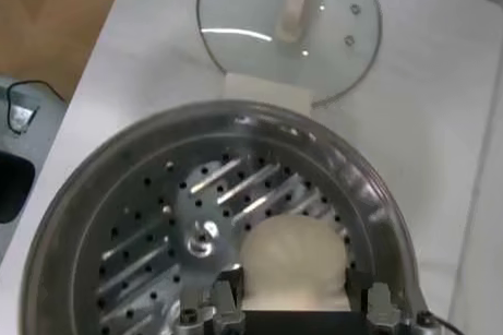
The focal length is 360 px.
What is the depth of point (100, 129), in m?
0.492
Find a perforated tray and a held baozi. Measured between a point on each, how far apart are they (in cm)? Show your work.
Perforated tray: at (159, 263), depth ≈ 33.1 cm
Held baozi: at (295, 262), depth ≈ 22.9 cm
Gap across the image ≈ 12.1 cm
Depth gap = 33.1 - 22.9 = 10.2 cm
Straight-line distance = √(gap across the image² + depth gap²) = √(12.1² + 10.2²) = 15.8 cm
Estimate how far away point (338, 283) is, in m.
0.230
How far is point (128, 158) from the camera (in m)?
0.305
